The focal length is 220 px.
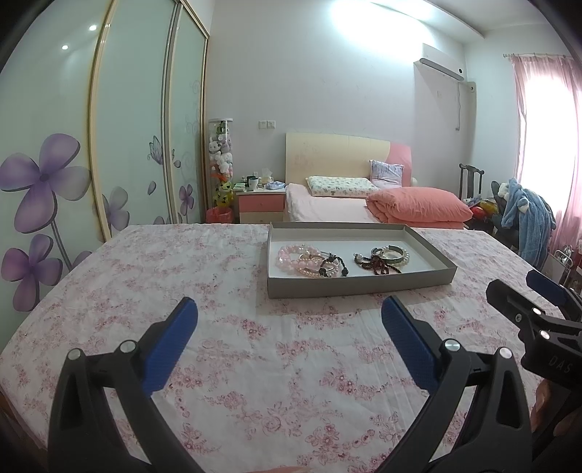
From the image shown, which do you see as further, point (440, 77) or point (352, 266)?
point (440, 77)

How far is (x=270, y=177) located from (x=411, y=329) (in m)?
2.273

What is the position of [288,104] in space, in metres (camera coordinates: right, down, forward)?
(-0.011, -1.375, 2.037)

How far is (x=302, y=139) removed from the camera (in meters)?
2.145

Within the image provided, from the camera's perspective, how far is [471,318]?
9.28 inches

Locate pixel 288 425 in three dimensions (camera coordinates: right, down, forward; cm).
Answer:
(-0.2, 16.0, 14.0)

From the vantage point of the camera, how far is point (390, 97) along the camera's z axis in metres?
2.026

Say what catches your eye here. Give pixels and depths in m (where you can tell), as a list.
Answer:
- floral pink tablecloth (254, 345): 0.224 m
- nightstand (260, 205): 2.098 m
- dark red bead strand (378, 263)
- salmon quilt (418, 209): 1.228 m
- shallow grey tray (359, 286): 0.299 m

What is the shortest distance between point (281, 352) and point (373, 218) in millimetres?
1465

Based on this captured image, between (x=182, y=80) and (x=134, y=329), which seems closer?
(x=134, y=329)

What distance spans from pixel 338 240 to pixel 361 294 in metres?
0.181

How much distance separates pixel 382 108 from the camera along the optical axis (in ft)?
6.828

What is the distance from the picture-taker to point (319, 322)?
0.261m

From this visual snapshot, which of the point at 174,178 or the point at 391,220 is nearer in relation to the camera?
the point at 391,220

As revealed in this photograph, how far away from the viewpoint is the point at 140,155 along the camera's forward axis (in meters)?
1.045

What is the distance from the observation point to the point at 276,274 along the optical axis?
1.156 ft

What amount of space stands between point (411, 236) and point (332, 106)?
6.979 feet

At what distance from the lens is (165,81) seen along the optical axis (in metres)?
1.107
